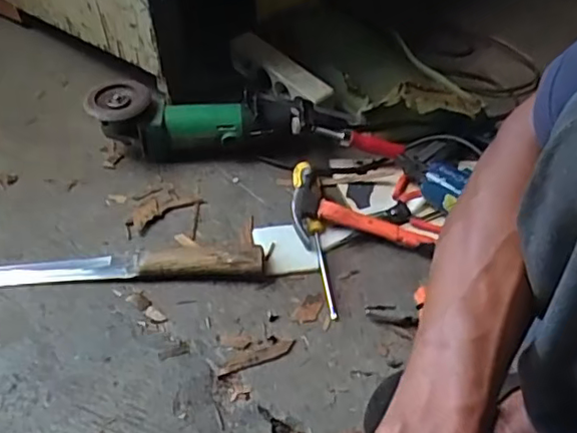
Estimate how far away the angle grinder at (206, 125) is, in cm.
81.8
